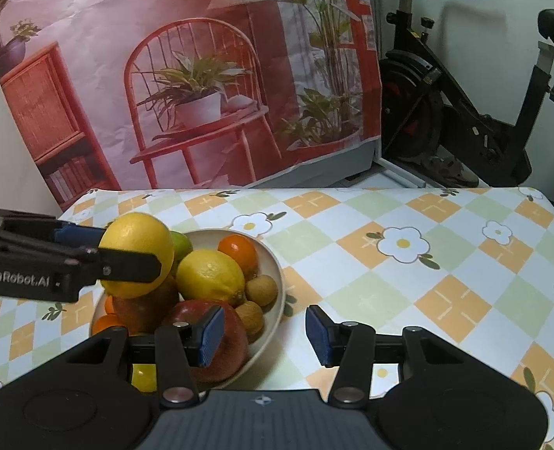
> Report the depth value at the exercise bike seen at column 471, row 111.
roughly 28.0 inches
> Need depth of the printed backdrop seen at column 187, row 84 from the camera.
roughly 29.5 inches
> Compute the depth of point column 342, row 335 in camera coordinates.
roughly 3.7 inches
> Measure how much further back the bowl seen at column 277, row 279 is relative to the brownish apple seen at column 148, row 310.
roughly 1.7 inches
